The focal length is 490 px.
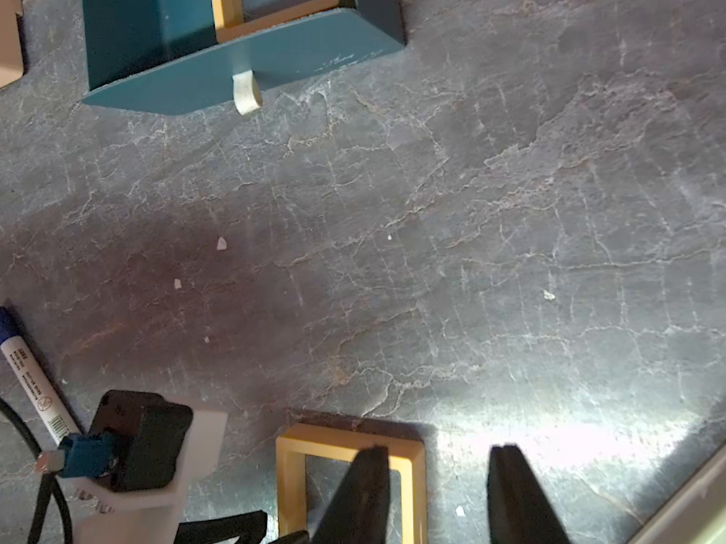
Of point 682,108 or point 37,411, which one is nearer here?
point 682,108

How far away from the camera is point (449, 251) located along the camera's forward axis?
0.890 feet

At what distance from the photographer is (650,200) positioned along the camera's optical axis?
21.8cm

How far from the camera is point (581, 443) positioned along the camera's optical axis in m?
0.250

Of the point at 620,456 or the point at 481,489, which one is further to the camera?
the point at 481,489

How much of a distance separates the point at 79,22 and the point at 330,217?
0.881 feet

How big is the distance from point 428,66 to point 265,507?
28.4cm

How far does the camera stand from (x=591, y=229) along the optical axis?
9.18 inches

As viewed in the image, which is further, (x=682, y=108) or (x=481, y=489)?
(x=481, y=489)

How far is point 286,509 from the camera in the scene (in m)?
0.323

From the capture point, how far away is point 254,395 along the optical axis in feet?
1.144

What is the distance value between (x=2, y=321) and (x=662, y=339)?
492 millimetres

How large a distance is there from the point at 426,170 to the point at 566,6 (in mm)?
110

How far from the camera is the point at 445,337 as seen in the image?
0.279m

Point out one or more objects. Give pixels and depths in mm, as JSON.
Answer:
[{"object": "blue-capped marker", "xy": [22, 369], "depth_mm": 441}]

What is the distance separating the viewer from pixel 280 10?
0.990 ft

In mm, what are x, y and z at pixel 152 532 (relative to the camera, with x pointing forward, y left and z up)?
(238, 87, -101)

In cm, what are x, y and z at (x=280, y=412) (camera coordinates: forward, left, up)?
(34.0, 5.0, -8.2)
